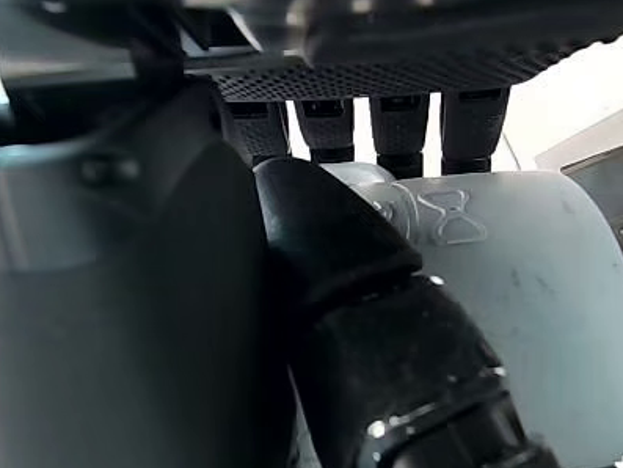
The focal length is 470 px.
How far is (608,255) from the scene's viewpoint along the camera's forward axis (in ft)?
0.257

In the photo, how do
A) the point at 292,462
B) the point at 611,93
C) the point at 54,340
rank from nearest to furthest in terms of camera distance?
the point at 54,340, the point at 292,462, the point at 611,93

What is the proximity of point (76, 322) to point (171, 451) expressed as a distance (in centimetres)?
1.7

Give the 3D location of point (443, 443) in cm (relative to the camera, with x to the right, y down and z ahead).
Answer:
(1.5, 2.3, 5.1)

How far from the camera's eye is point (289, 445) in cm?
6.8

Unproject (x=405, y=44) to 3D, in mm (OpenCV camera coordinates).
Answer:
(11, -23, 55)

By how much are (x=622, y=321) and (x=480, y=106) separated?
0.052 metres

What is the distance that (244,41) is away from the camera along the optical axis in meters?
0.065

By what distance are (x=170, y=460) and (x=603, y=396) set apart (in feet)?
0.218

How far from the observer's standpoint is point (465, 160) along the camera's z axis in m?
0.119

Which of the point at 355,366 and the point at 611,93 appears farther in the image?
the point at 611,93

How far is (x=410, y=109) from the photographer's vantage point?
119 millimetres

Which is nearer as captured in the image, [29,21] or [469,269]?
[29,21]

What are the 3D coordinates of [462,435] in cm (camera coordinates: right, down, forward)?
(1.7, 2.2, 5.1)

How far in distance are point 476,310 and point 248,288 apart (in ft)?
0.134

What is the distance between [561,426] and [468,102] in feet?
0.219

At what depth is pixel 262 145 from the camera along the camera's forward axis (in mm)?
122

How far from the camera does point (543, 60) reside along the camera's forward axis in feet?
0.235

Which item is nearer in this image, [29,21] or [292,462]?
[29,21]

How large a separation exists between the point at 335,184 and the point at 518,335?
4.0 cm

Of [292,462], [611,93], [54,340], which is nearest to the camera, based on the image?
[54,340]

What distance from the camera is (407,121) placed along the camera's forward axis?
0.399 ft

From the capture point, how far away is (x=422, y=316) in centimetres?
6.1
